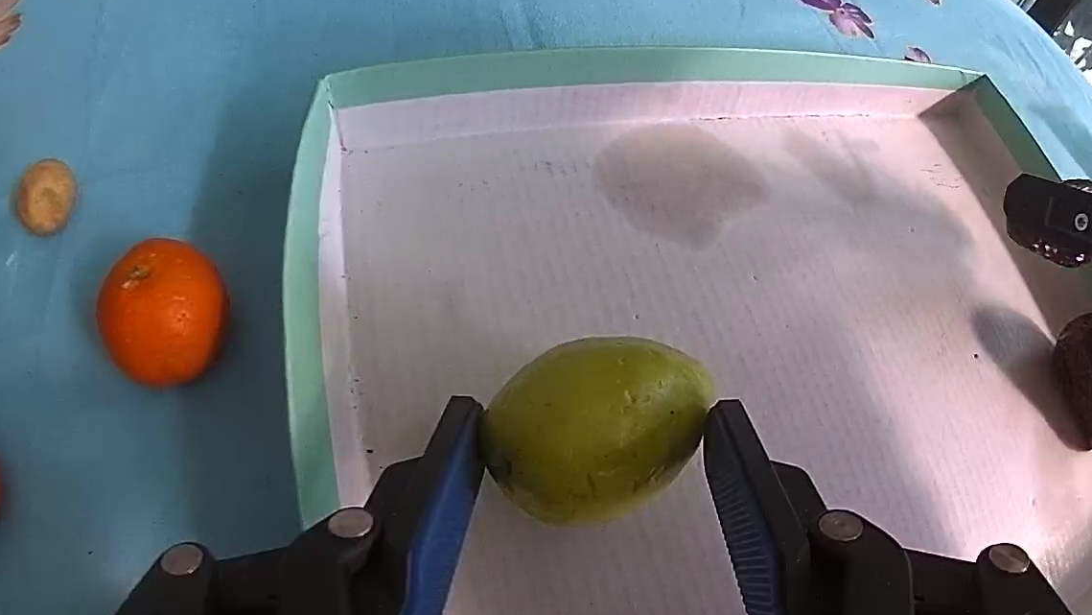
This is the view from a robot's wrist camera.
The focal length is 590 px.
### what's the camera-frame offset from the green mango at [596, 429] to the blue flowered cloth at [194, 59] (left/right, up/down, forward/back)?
Left: 15.8 centimetres, up: 11.0 centimetres, forward: 8.2 centimetres.

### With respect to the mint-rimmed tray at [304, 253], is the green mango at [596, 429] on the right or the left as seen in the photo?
Right.

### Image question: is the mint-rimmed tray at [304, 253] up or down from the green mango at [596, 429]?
Up.

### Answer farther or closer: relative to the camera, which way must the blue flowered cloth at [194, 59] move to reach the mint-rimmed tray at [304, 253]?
Closer.

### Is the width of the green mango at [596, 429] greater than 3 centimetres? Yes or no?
Yes.

